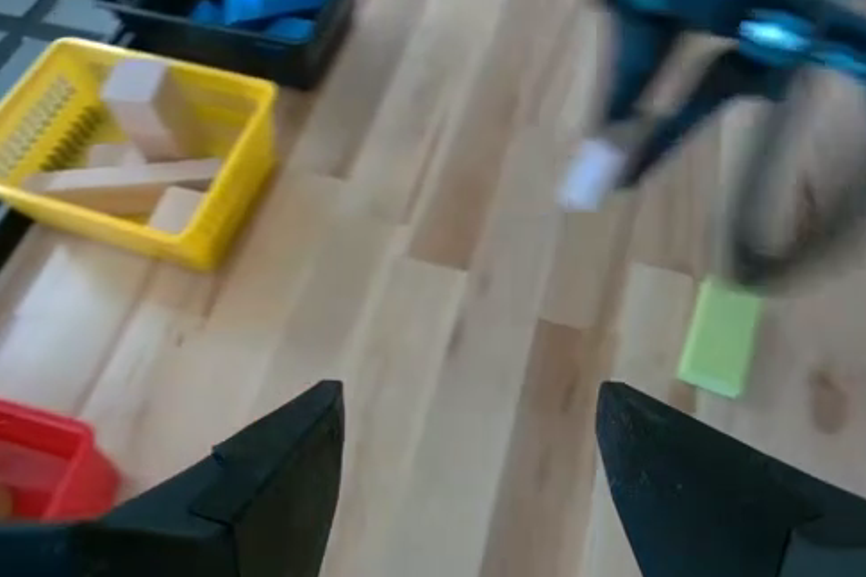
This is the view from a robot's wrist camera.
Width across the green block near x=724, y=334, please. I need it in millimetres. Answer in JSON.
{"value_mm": 34}
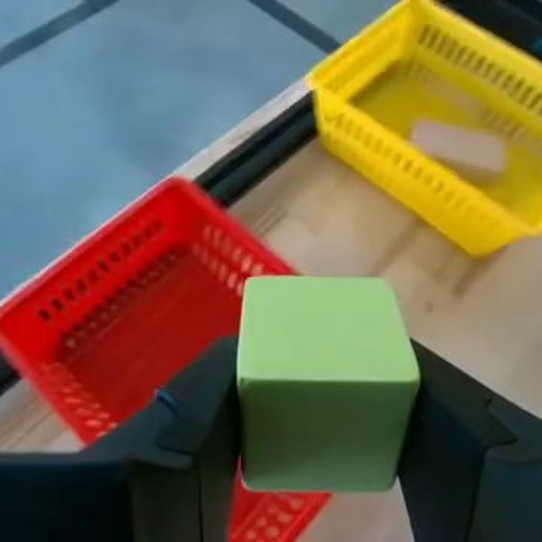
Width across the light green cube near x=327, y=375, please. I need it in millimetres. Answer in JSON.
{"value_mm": 30}
